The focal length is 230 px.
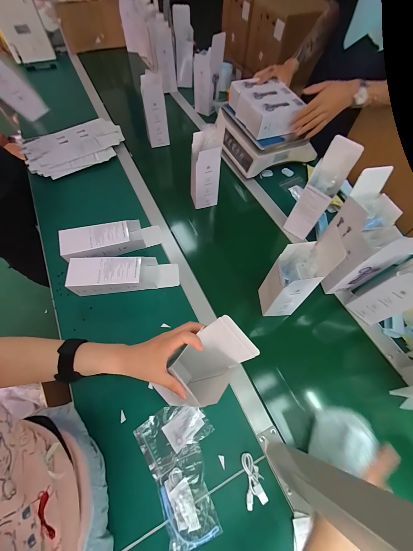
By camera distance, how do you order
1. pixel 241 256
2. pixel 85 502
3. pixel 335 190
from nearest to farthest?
pixel 85 502, pixel 335 190, pixel 241 256

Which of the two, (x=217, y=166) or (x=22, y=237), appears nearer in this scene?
(x=217, y=166)

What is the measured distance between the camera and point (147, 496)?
1.420 ft

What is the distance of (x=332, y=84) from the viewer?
60.1 centimetres

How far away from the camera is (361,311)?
53.8 centimetres

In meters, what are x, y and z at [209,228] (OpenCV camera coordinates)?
(0.014, -0.212, 1.024)

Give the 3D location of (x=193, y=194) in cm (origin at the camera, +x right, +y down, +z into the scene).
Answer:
(-4.0, -24.3, 68.5)

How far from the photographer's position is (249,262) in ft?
3.695

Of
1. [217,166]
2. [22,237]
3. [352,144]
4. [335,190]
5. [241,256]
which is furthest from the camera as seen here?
[241,256]

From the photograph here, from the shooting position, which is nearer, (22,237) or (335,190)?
(335,190)

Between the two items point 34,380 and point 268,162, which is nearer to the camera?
point 34,380

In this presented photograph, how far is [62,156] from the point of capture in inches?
30.00

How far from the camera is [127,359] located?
0.334 metres

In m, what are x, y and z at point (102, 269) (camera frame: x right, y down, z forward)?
(-0.238, -0.013, 0.526)

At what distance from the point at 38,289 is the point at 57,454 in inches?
70.10

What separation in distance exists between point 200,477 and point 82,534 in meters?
0.182

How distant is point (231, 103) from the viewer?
0.745 m

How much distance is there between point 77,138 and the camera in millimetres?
787

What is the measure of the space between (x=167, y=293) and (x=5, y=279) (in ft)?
5.516

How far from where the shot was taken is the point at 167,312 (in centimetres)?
57.5

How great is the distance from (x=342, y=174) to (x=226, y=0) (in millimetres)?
1786

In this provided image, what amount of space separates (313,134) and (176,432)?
2.749 ft

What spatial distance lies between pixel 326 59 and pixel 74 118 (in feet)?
2.976
